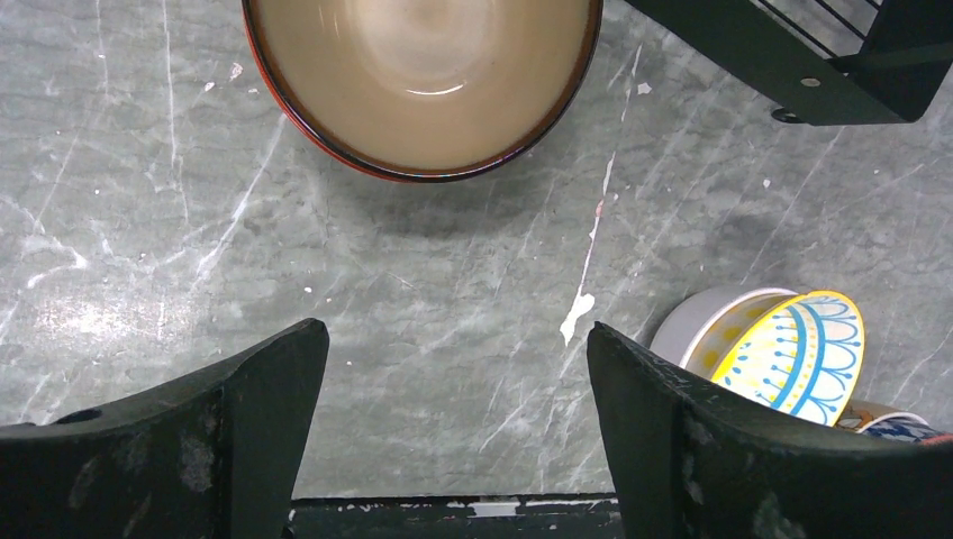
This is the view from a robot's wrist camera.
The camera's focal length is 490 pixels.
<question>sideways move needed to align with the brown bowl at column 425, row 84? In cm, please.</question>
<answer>left: 1.6 centimeters</answer>
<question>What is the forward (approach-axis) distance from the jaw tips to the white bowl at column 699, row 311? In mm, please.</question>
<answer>73 millimeters</answer>
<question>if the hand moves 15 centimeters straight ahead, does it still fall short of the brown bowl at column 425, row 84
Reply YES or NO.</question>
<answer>NO</answer>
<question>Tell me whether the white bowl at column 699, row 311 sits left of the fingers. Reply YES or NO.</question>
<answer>NO</answer>
